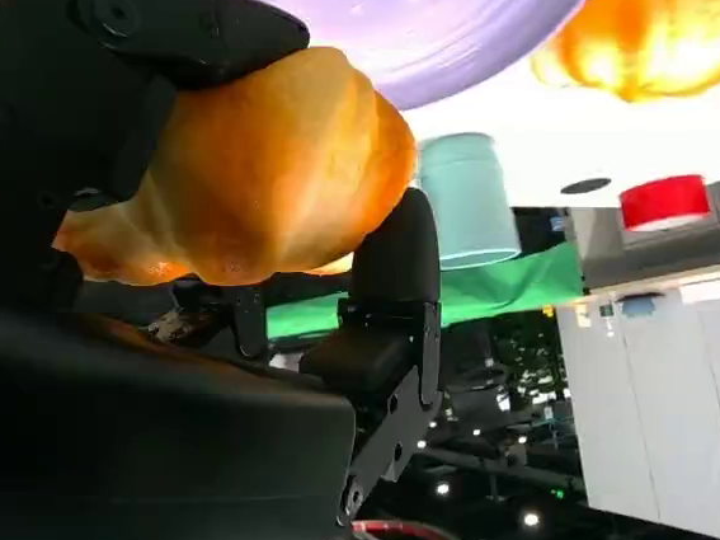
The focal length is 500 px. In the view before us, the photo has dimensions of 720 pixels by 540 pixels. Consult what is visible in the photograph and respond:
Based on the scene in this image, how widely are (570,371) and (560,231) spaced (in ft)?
5.043

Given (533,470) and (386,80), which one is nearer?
(386,80)

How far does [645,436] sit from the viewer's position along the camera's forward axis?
2025mm

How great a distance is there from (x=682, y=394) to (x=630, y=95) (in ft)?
6.651

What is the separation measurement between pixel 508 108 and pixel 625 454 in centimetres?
225.2

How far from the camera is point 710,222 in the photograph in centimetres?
162.0

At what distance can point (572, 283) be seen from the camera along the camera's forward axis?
1.010 meters

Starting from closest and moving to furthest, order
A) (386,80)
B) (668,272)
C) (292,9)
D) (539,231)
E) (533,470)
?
(292,9), (386,80), (539,231), (668,272), (533,470)

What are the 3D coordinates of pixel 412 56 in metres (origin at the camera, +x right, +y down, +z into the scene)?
(0.026, -0.108, 0.252)

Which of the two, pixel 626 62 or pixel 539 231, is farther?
pixel 539 231

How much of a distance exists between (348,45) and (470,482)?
11.130 feet

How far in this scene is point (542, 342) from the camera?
3457 millimetres

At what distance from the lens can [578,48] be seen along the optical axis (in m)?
0.238

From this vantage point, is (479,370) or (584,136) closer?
(584,136)

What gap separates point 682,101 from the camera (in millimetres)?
363

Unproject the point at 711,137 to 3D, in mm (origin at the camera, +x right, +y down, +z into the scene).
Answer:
(320, -120, 448)

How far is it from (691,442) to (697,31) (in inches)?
83.89

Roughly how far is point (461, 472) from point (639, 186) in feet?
10.032

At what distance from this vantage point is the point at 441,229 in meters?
0.371

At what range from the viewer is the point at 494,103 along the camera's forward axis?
1.088 ft

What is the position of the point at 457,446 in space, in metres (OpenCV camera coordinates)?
(0.657, 1.189, 3.317)

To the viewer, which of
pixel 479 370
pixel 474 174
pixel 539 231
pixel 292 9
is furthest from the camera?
pixel 479 370

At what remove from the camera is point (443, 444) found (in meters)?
3.377
